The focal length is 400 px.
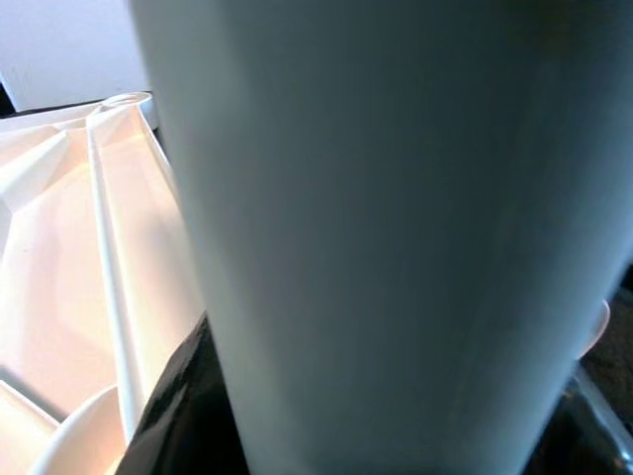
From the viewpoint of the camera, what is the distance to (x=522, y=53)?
43mm

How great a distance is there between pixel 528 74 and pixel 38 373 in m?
0.20

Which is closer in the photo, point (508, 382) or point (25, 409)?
point (508, 382)

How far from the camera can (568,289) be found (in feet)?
0.19

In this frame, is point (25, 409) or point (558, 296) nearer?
point (558, 296)

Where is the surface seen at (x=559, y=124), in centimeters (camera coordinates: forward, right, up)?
(4.6, 2.8, 1.3)

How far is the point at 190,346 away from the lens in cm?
6.8

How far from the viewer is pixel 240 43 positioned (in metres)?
0.08

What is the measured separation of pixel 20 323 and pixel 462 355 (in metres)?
0.21

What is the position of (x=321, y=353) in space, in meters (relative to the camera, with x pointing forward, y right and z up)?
(0.055, 0.001, -0.017)

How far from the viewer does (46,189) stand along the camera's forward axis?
30.1 centimetres

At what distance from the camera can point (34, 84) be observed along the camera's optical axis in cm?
51.4

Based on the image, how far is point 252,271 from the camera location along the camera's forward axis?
0.05 metres

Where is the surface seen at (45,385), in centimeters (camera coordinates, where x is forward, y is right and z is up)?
(16.1, -11.1, -6.2)

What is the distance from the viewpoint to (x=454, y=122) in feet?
0.14

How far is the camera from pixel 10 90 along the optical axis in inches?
20.08

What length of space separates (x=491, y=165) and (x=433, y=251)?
1.2 cm

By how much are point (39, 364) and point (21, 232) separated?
12.7cm

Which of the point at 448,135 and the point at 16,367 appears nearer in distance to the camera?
the point at 448,135
